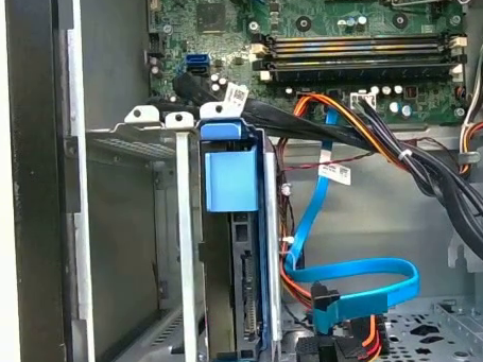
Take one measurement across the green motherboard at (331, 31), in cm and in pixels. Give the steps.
True span: about 24.3 cm
Endpoints: (150, 31), (463, 31)
Apparent span = 463 - 150 = 313 px
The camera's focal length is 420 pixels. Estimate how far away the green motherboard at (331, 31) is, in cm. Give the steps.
Depth = focal length * true span / apparent span = 420 * 24.3 / 313 = 32.6 cm
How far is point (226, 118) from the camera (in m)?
0.183
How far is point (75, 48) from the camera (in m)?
0.174
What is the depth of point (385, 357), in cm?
25.2
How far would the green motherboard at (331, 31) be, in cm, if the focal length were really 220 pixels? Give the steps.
Depth = focal length * true span / apparent span = 220 * 24.3 / 313 = 17.1 cm
